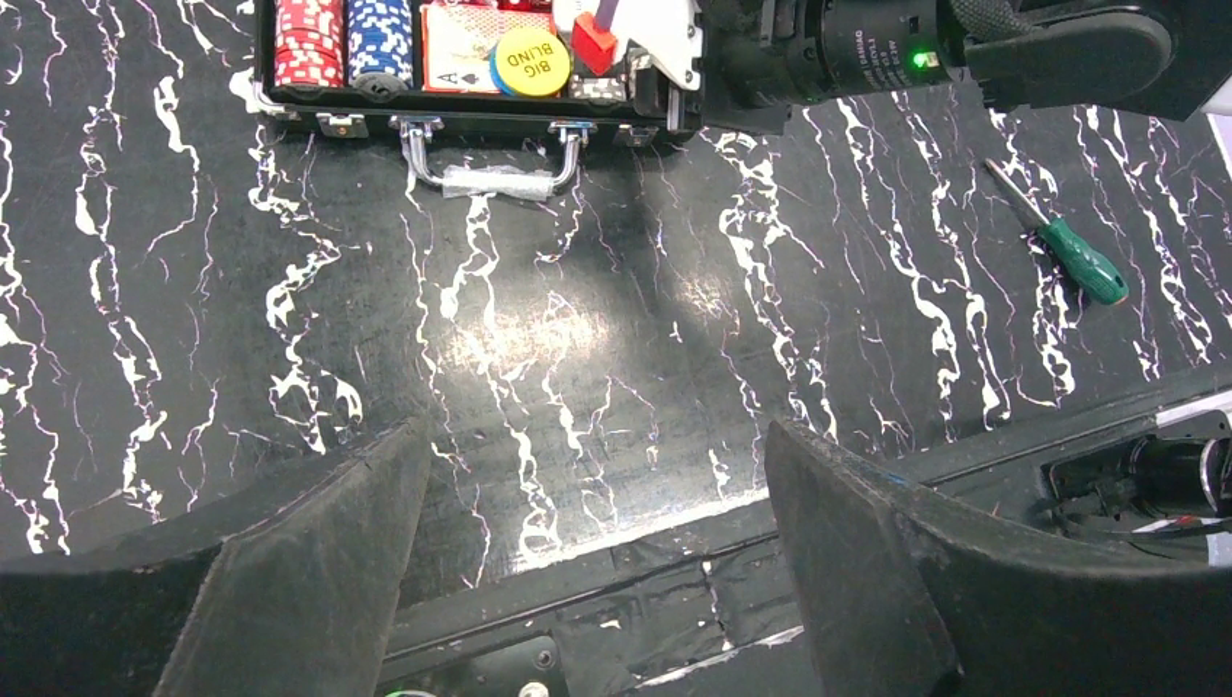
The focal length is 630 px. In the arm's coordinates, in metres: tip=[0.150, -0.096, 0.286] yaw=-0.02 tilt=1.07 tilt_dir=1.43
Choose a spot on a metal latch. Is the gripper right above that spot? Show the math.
Metal latch: at (340, 124)
Where the gripper would land: (510, 453)
Offset right in the picture ≈ -0.114 m
Offset up in the picture ≈ 0.203 m
Picture right, in the arm's axes = (cos(yaw), sin(yaw)) = (cos(-0.02), sin(-0.02)) = (1.000, -0.020)
Picture up, in the arm's axes = (-sin(yaw), cos(yaw)) = (0.020, 1.000)
Move = offset right × picture right + offset up × picture up = -0.114 × (1.000, -0.020) + 0.203 × (0.020, 1.000) = (-0.110, 0.205) m
Goal = tip + move = (0.150, -0.096) + (-0.110, 0.205) = (0.040, 0.109) m
Length of the move = √((-0.110)² + 0.205²) = 0.233 m
Lined up (within 0.02 m)? 0.233 ≥ 0.02, so no
